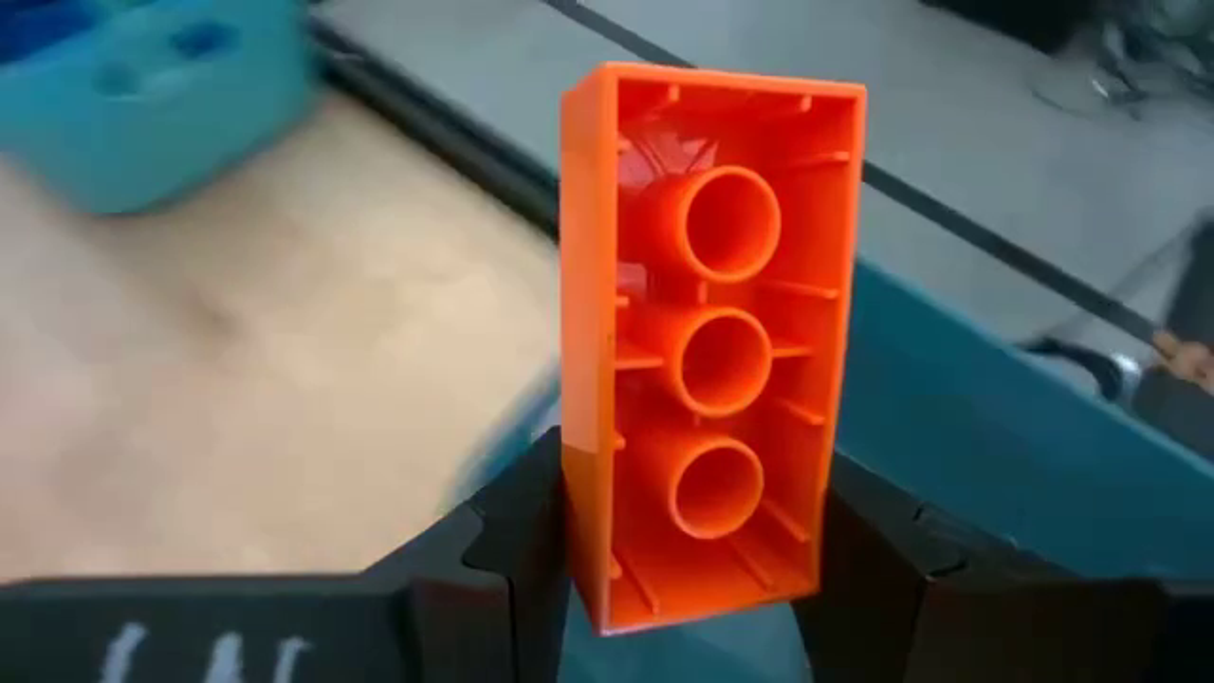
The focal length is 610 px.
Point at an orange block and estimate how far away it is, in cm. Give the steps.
Pixel: (685, 293)
Endpoints: (704, 615), (713, 72)
Size in pixels = √((713 − 704)² + (615 − 72)²) = 543 px
True size ≈ 6.5 cm
Distance = focal length × true size / size in pixels = 610 × 6.5 / 543 = 7.3 cm
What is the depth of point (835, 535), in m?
0.075
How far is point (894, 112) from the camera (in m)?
1.525
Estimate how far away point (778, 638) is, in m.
0.183
